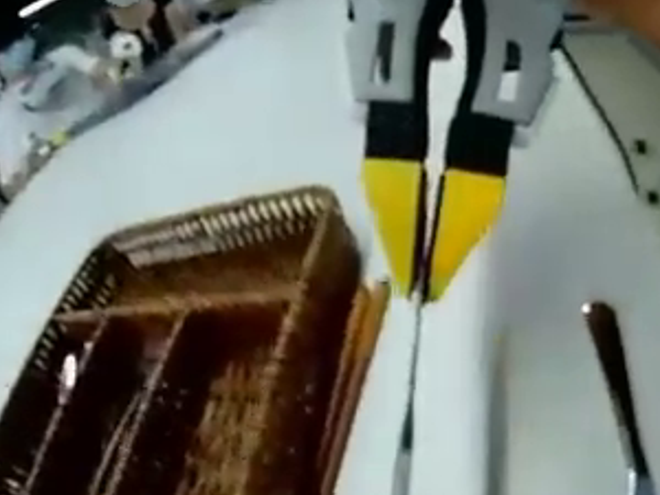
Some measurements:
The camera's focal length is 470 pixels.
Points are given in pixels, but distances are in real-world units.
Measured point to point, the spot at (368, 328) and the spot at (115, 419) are 19.3 centimetres apart.
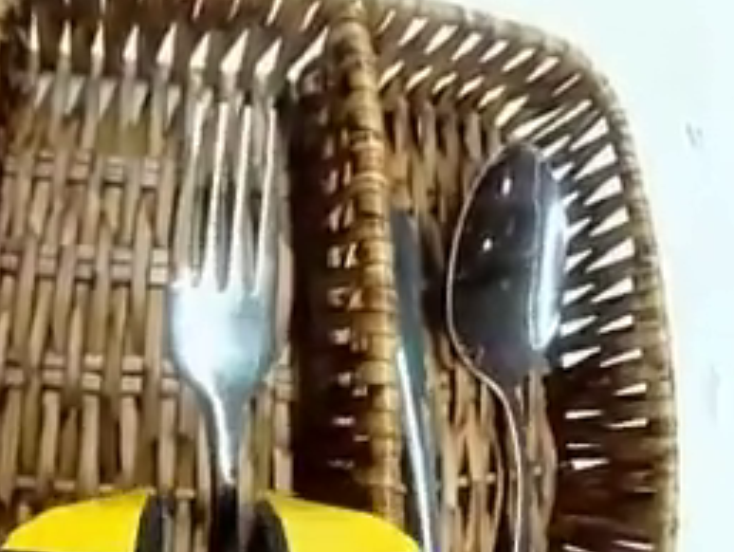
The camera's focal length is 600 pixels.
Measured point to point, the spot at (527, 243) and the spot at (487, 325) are 2.4 centimetres apart.
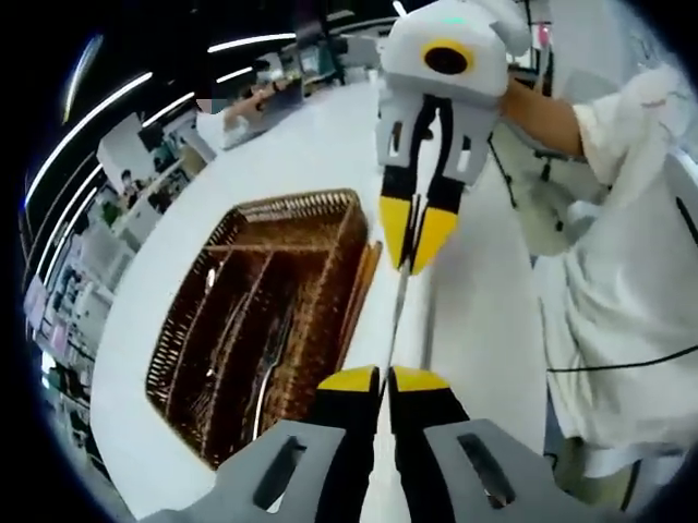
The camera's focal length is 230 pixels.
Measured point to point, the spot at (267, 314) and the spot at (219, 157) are 110.1 centimetres apart.
